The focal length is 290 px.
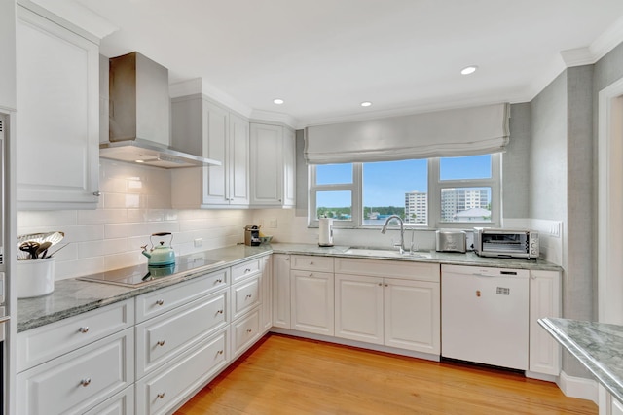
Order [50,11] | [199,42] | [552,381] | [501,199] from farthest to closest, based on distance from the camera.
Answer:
[501,199]
[552,381]
[199,42]
[50,11]

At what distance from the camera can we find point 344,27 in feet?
5.55

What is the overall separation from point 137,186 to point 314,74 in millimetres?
1656

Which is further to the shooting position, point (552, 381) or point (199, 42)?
point (552, 381)

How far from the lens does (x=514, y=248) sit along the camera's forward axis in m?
2.39

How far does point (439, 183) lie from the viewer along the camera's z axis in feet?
10.1

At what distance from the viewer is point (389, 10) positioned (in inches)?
60.5

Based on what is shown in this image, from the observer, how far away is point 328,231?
3.21 metres

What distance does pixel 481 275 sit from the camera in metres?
2.32

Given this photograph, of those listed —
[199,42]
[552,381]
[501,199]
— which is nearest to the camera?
[199,42]

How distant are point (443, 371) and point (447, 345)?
8.1 inches

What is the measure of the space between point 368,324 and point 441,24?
7.82 feet

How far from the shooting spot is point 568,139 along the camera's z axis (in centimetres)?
202

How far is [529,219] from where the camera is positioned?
268 centimetres

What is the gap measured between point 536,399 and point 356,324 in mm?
1366

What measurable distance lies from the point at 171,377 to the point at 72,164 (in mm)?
1380

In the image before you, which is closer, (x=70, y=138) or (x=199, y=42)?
(x=70, y=138)

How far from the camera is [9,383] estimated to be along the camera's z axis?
0.98 metres

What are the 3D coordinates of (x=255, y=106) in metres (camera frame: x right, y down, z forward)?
(-0.59, -1.06, 2.99)

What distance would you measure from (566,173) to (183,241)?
3116 mm

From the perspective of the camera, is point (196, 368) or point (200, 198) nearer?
point (196, 368)

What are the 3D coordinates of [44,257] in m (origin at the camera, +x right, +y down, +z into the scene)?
(-1.39, 0.26, 1.49)

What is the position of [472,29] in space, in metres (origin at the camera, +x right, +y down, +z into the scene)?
(0.96, -1.06, 1.70)
